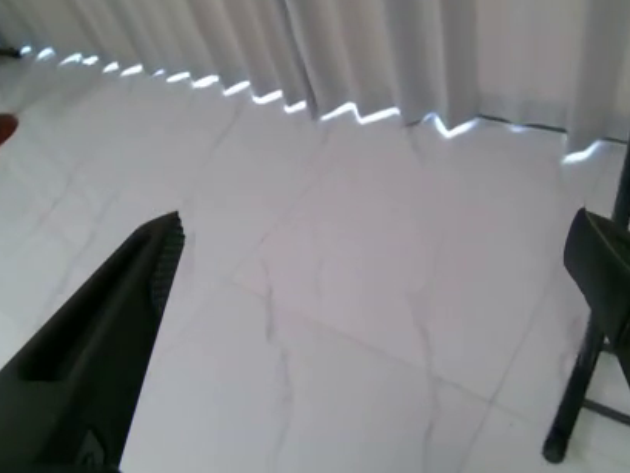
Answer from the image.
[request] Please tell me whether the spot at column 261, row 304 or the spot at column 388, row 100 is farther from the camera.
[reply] the spot at column 388, row 100
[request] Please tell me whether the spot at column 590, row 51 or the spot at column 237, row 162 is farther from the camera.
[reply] the spot at column 237, row 162
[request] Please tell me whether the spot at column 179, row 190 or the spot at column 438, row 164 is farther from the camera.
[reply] the spot at column 179, row 190
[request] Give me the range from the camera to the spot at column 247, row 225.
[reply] about 1.63 m
